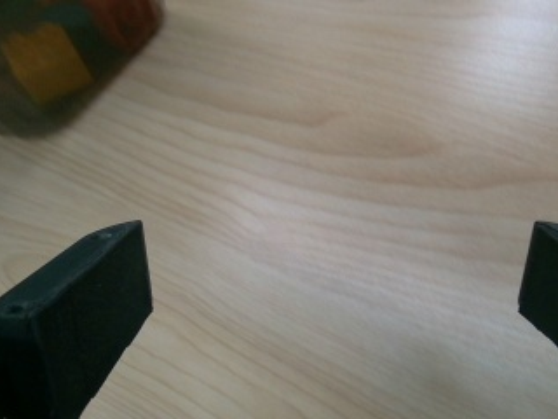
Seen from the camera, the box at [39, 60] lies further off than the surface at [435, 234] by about 4.3 cm.
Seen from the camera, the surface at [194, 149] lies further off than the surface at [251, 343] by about 4.8 cm.
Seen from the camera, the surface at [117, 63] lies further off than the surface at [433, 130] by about 5.2 cm.
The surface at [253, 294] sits 15.0 cm from the camera.
